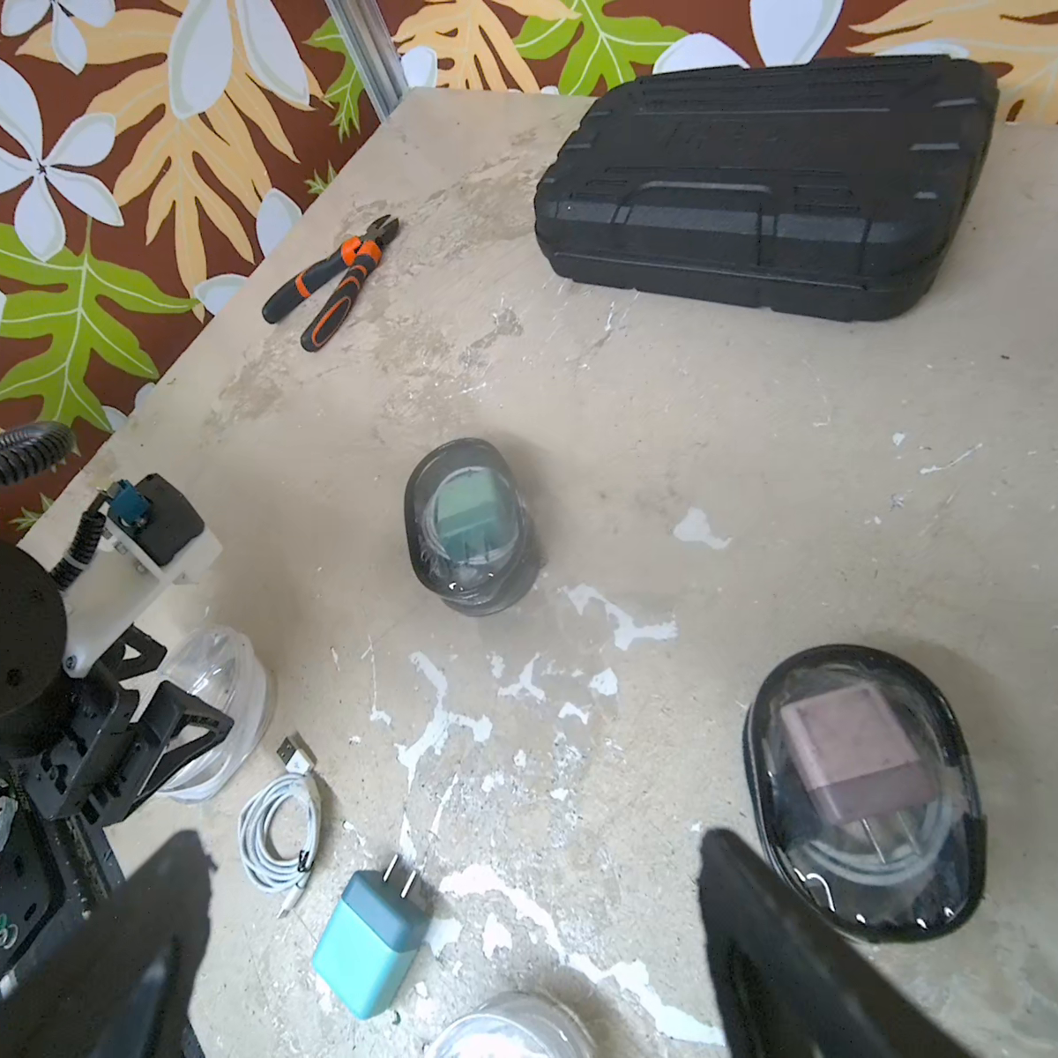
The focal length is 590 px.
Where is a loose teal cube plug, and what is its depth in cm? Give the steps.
Location: (365, 942)
Endpoints: (329, 917), (414, 960)
Span in pixels = sqrt((414 - 329)^2 + (960 - 917)^2) = 95 px
Physical span ≈ 4.6 cm
Distance from the camera = focal length * physical span / span in pixels = 590 * 4.6 / 95 = 28.6 cm
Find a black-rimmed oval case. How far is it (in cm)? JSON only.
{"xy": [859, 787], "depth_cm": 23.7}
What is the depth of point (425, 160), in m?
0.632
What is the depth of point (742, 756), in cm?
28.4
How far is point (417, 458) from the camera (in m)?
0.449
